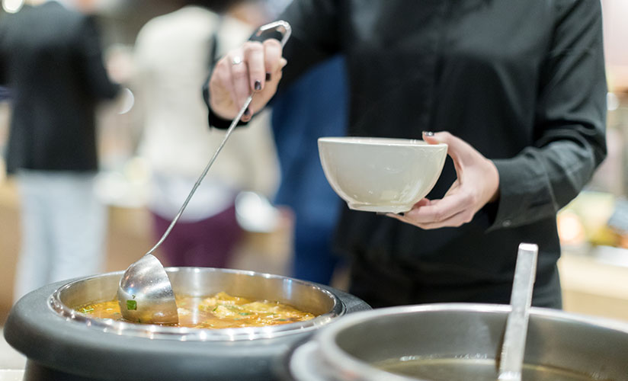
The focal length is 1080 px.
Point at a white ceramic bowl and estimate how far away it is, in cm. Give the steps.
Position in the image: (381, 171)
Edge pixels: (323, 168), (439, 174)
Size in pixels = √((439 − 323)² + (174 − 168)²) = 116 px
Physical size ≈ 11.7 cm
Distance from the camera = focal length × physical size / size in pixels = 1080 × 11.7 / 116 = 108.9 cm
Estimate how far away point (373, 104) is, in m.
1.472
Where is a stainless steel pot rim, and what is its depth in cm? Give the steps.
Position in the image: (190, 331)
Edge pixels: (48, 304), (341, 315)
Size in pixels = √((341 − 48)² + (315 − 304)²) = 293 px
Physical size ≈ 27.3 cm
Distance from the camera = focal length × physical size / size in pixels = 1080 × 27.3 / 293 = 100.6 cm
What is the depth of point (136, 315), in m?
1.120
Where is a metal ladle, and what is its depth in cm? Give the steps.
Position in the image: (149, 272)
Edge pixels: (133, 320), (282, 20)
Size in pixels = √((282 − 133)² + (320 − 20)²) = 335 px
Physical size ≈ 34.8 cm
Distance from the camera = focal length × physical size / size in pixels = 1080 × 34.8 / 335 = 112.2 cm
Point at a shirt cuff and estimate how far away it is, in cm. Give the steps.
Position in the image: (520, 194)
Edge pixels: (518, 158), (523, 224)
Size in pixels = √((523 − 518)² + (224 − 158)²) = 66 px
Physical size ≈ 7.6 cm
Distance from the camera = focal length × physical size / size in pixels = 1080 × 7.6 / 66 = 124.4 cm
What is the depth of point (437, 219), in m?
1.140
